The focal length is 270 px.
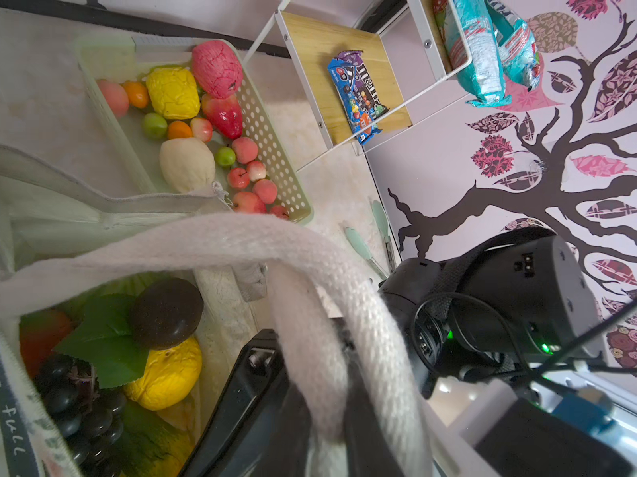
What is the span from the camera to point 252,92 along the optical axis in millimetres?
425

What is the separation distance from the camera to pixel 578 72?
0.46m

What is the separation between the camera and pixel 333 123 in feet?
1.34

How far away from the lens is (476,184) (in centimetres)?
62.4

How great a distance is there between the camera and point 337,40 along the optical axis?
1.492 ft

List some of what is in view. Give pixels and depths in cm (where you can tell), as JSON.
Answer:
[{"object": "bag", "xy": [16, 404]}, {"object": "yellow fruit", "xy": [167, 376], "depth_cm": 26.3}, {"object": "strap", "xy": [227, 243]}, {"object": "dark fruit", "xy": [165, 314]}, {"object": "beige basket", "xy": [268, 136], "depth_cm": 44.0}]

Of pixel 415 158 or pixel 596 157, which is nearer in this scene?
pixel 596 157

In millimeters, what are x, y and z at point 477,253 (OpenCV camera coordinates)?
(96, 8, 159)

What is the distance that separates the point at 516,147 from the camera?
0.55 m

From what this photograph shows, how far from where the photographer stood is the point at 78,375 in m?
0.22

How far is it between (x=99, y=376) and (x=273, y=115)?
0.48 meters

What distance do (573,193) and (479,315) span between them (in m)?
0.56

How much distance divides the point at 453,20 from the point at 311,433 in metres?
0.35

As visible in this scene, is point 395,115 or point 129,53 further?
point 395,115

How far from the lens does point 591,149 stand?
478 mm

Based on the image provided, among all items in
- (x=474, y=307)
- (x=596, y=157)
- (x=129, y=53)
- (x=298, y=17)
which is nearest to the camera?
(x=474, y=307)

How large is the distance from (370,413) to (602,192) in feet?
2.21

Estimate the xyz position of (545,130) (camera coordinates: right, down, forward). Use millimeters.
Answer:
(451, -200, 512)
